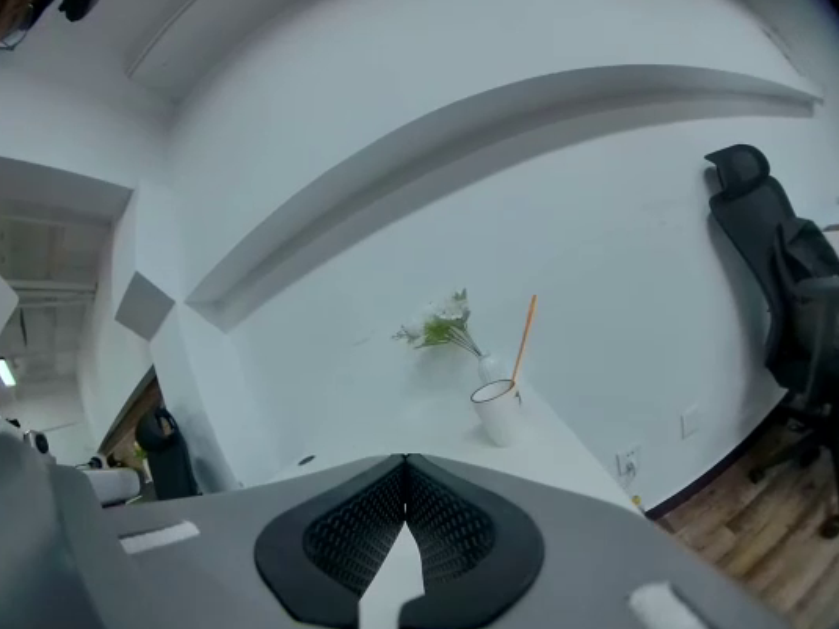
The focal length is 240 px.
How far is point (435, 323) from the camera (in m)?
0.523
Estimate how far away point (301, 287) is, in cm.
75.5
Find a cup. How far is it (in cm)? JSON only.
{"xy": [499, 399], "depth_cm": 34.0}
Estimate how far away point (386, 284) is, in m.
0.680
